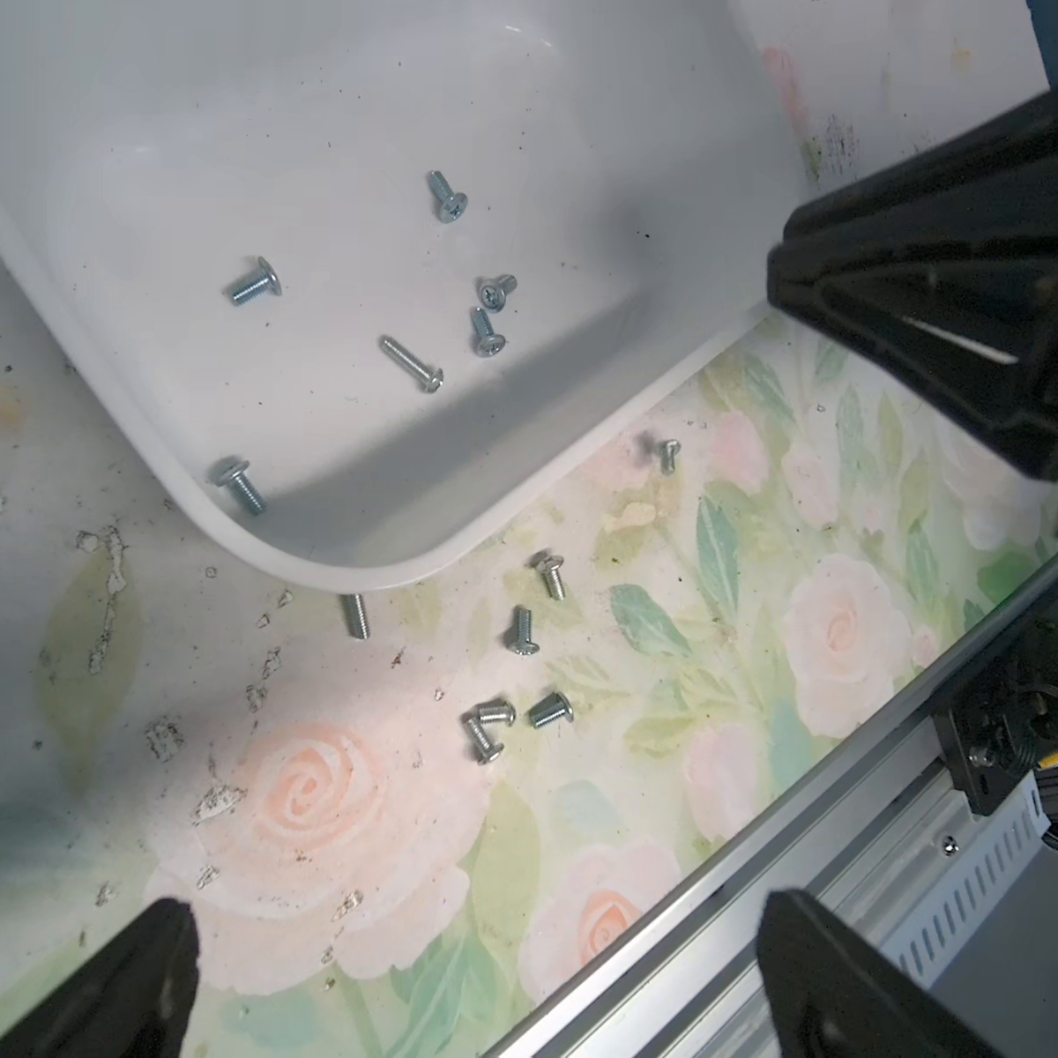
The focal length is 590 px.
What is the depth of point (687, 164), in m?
0.234
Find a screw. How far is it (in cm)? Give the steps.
Pixel: (431, 376)
Edges: (389, 337), (439, 387)
Apparent span = √((439 - 389)² + (387 - 337)²) = 71 px
Actual span ≈ 2.4 cm
Depth = focal length × actual span / apparent span = 590 × 2.4 / 71 = 19.9 cm
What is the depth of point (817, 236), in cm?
13.7
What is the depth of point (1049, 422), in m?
0.118
